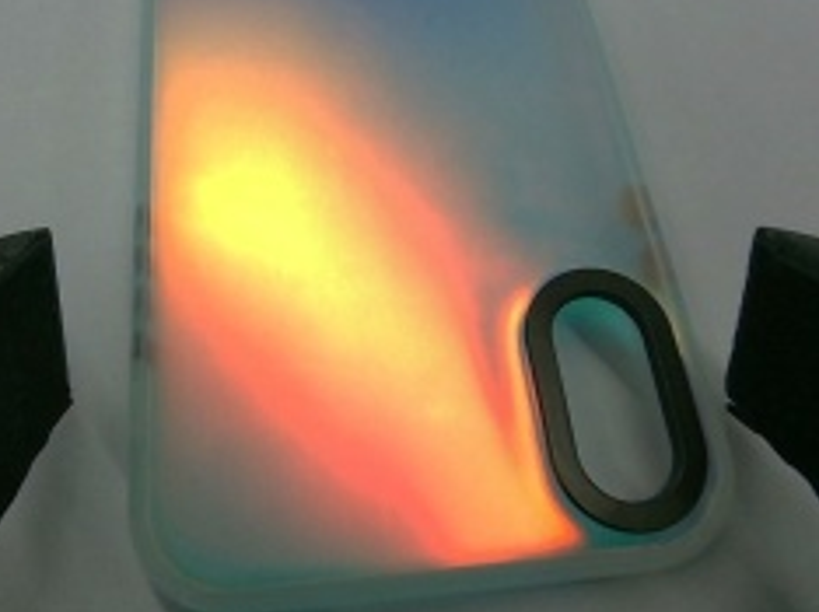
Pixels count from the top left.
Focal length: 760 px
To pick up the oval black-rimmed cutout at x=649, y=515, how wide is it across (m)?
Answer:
0.020 m
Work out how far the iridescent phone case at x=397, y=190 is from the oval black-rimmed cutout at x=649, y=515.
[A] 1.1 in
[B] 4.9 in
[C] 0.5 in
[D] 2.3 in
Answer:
D
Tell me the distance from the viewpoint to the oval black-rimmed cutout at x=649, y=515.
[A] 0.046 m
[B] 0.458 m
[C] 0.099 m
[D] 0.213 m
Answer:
C
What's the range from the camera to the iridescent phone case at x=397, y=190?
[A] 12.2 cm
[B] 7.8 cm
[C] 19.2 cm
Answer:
A
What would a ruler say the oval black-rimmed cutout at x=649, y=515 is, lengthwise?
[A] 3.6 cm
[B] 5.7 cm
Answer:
A
